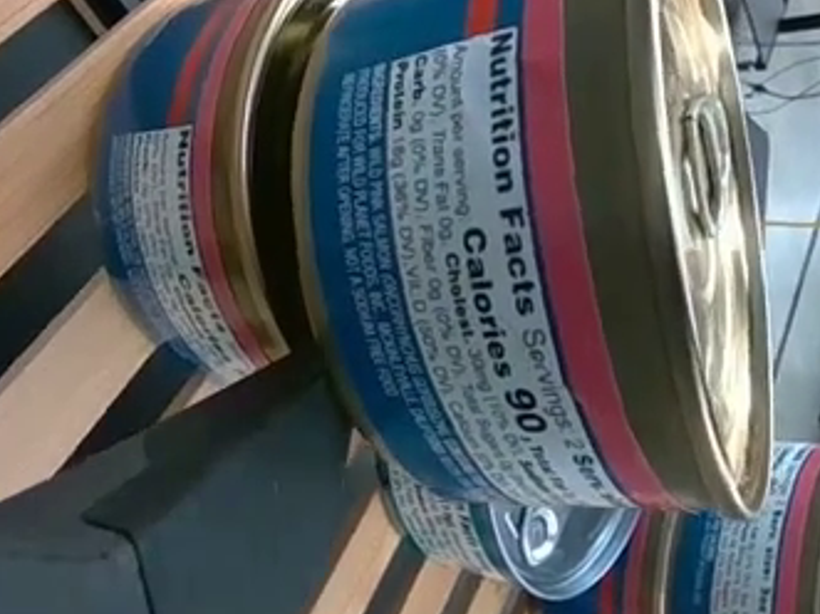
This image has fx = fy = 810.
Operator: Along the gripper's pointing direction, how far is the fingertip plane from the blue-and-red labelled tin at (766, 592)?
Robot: approx. 6cm
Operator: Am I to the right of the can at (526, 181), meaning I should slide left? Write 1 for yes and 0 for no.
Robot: 1
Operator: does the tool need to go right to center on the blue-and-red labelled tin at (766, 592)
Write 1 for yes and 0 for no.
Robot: 1
